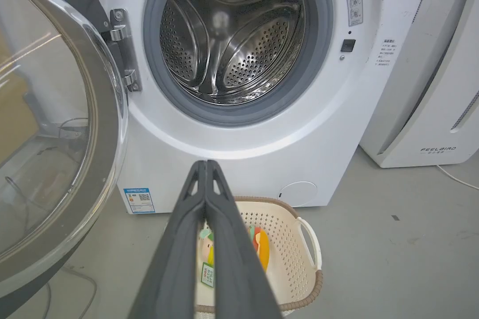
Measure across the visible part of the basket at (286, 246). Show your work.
Real size ≈ 23.0 cm
Edge pixels: (267, 198), (310, 303)
Size in the image = sqrt((310 - 267)^2 + (303 - 198)^2) = 113 px
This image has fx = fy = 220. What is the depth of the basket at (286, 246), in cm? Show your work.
Distance = focal length * real size / size in the image = 220 * 23.0 / 113 = 44.8 cm
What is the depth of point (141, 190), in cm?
59.3
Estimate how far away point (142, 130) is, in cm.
47.7
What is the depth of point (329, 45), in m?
0.40
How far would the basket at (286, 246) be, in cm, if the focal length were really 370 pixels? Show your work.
Distance = focal length * real size / size in the image = 370 * 23.0 / 113 = 75.3 cm
